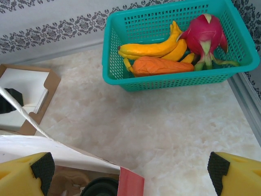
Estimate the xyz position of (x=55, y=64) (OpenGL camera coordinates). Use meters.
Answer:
(-0.276, 0.131, -0.583)

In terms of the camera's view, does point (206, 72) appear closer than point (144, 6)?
Yes

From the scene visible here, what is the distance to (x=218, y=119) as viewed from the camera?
0.399m

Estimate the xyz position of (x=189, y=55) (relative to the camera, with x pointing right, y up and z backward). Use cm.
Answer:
(17.0, 12.7, -45.7)

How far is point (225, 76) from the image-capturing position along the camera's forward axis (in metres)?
0.392

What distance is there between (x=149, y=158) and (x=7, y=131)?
40.0 centimetres

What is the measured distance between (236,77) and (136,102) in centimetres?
29.4

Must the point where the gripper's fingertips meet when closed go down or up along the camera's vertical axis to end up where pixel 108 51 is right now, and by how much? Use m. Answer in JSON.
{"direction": "up", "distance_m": 0.163}

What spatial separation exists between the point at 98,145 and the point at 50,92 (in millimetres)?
237

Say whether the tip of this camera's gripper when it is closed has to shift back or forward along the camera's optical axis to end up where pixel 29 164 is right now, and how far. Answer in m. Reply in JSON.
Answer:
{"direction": "back", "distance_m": 0.019}

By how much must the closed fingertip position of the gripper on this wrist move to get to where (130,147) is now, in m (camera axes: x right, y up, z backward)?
(-0.002, -0.084, -0.312)

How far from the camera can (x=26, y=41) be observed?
567 mm

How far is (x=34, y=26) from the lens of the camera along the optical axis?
1.722ft

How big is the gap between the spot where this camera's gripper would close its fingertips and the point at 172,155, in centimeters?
31.8

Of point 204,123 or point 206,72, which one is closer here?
point 206,72

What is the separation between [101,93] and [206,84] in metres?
0.304

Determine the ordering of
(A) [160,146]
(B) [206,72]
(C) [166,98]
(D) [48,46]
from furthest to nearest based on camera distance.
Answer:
(D) [48,46]
(C) [166,98]
(A) [160,146]
(B) [206,72]

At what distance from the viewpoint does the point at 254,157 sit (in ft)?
1.148

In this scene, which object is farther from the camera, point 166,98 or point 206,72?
point 166,98

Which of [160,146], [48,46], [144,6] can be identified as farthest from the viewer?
[48,46]

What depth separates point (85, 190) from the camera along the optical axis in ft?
0.875

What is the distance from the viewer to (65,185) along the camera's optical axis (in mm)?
373

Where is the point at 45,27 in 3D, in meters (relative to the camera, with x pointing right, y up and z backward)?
(-0.285, 0.243, -0.531)

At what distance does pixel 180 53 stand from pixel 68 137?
1.307 ft

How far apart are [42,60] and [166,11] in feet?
1.571

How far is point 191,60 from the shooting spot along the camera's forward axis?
0.448 meters

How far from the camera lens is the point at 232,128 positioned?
0.384 m
